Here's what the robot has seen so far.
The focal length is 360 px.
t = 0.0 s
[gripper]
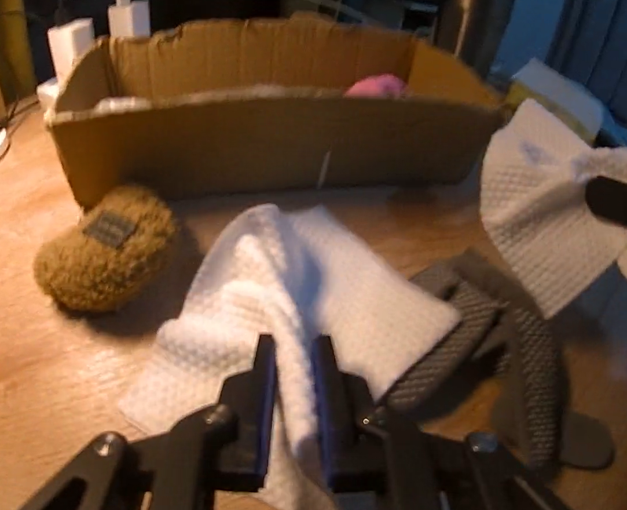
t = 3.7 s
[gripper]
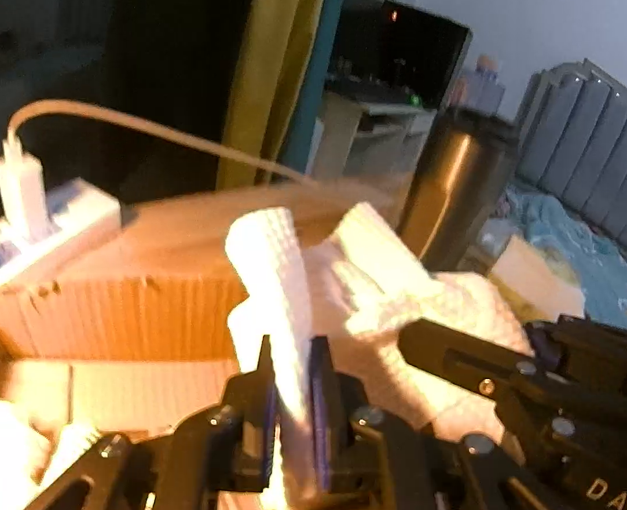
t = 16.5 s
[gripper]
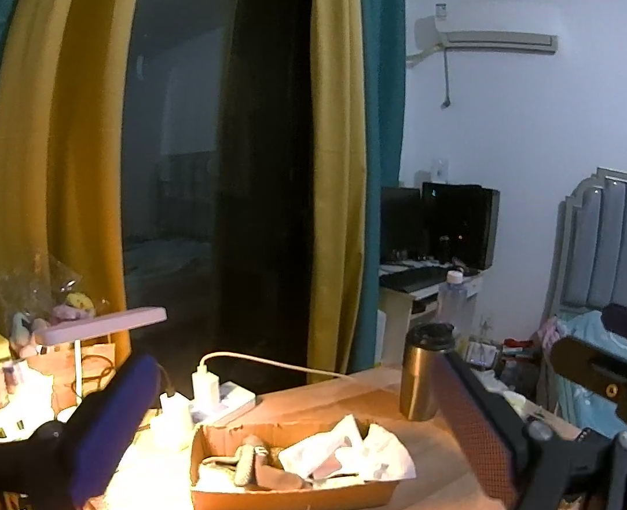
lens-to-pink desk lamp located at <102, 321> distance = 30.2 centimeters
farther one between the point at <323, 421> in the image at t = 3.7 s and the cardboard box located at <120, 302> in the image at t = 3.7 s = the cardboard box located at <120, 302> in the image at t = 3.7 s
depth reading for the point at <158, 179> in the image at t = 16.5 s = 93.4 centimeters
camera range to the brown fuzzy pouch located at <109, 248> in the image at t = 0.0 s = 12.7 centimeters
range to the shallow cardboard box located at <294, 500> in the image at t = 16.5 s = 34.5 centimeters
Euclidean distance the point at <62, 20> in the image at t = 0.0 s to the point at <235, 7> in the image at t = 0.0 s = 69.2 centimeters
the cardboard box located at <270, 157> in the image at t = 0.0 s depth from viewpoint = 18.0 centimeters
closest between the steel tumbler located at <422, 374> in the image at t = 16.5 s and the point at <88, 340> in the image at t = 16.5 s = the point at <88, 340> in the image at t = 16.5 s
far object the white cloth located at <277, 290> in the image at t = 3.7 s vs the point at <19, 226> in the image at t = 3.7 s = the point at <19, 226> in the image at t = 3.7 s
